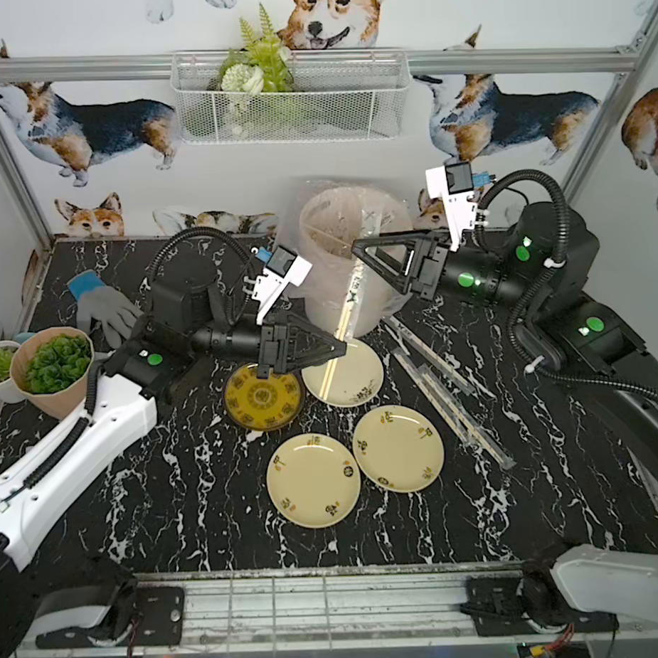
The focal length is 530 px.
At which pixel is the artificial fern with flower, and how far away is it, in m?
(258, 86), 0.830 m
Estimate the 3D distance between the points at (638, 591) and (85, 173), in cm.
113.5
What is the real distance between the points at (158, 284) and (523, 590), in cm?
61.5
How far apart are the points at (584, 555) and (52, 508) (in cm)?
60.3
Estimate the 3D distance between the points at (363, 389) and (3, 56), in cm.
88.1
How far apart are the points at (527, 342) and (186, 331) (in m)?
0.342
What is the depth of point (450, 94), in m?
1.025
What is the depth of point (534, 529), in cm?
83.3
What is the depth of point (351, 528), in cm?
83.2
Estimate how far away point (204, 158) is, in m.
1.142
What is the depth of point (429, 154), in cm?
113.1
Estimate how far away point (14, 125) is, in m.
1.044
